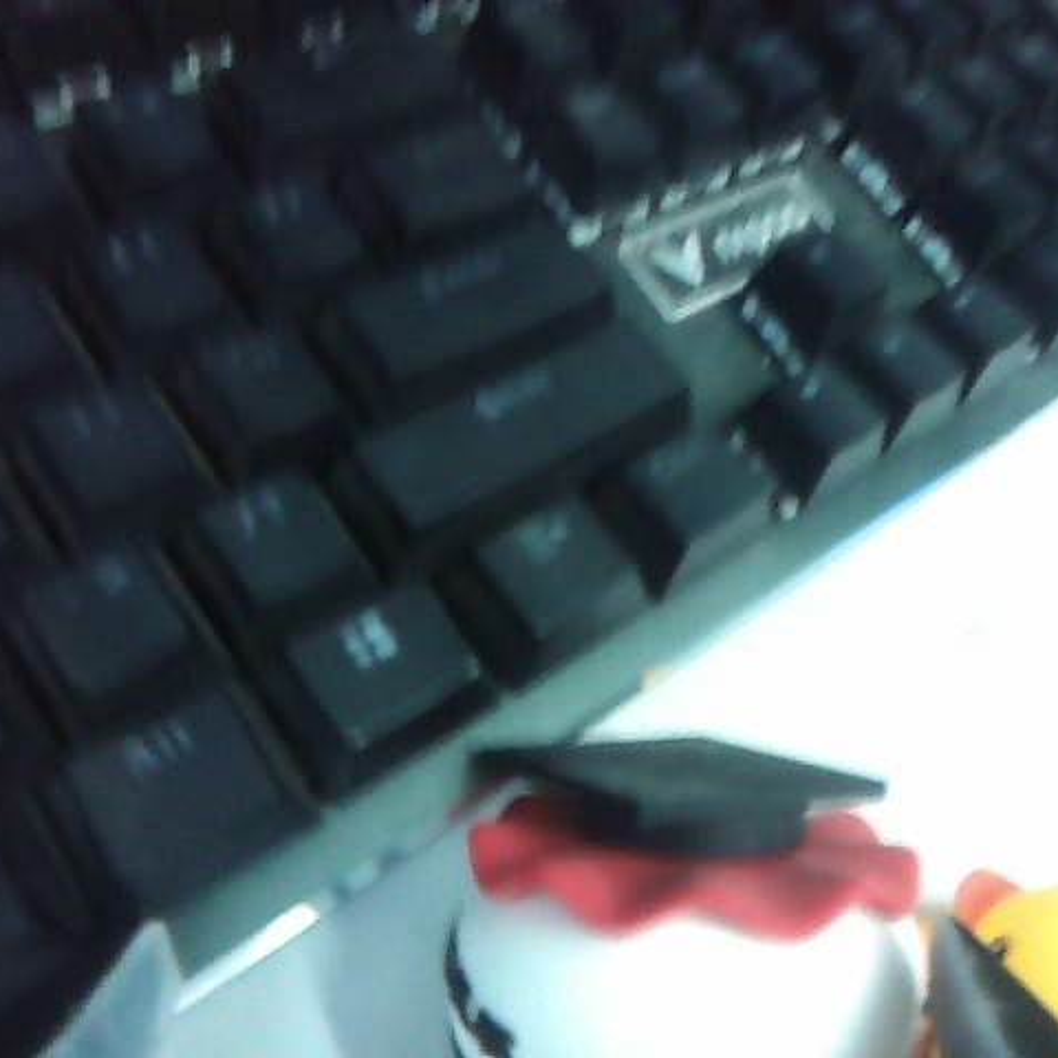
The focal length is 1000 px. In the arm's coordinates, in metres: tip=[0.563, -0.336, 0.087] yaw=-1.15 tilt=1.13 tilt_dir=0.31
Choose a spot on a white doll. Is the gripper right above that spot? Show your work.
White doll: pixel (675, 937)
Spot straight below the gripper: (532, 943)
Error right in the image ≈ 0.013 m
Error up in the image ≈ 0.001 m
Image right, in the arm's axes = (cos(yaw), sin(yaw)) = (cos(-1.15), sin(-1.15)) = (0.408, -0.913)
Image up, in the arm's axes = (-sin(yaw), cos(yaw)) = (0.913, 0.408)
Move = error right * image right + error up * image up = 0.013 * (0.408, -0.913) + 0.001 * (0.913, 0.408) = (0.006, -0.011) m
New position = tip + move = (0.563, -0.336) + (0.006, -0.011) = (0.569, -0.347) m
Length of the move = sqrt(0.006^2 + (-0.011)^2) = 0.013 m
Lined up (within 0.02 m)? 0.013 < 0.02, so yes
